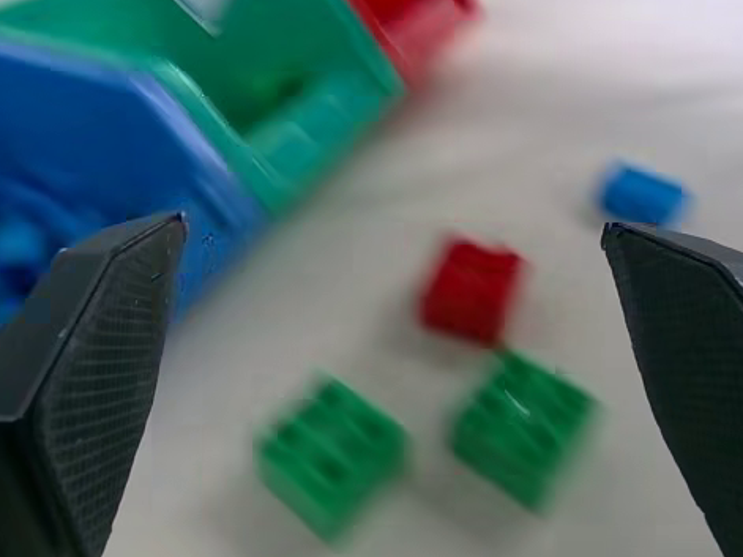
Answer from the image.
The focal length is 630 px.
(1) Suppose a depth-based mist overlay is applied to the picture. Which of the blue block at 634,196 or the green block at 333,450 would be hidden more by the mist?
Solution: the blue block
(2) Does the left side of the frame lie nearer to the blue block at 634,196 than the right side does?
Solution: no
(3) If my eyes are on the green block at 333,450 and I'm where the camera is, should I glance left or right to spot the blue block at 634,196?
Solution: right
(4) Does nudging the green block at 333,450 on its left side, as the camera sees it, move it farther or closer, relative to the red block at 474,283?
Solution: closer
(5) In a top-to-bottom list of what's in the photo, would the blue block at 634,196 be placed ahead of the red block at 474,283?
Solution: yes
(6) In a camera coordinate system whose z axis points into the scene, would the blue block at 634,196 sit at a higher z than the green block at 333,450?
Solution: yes
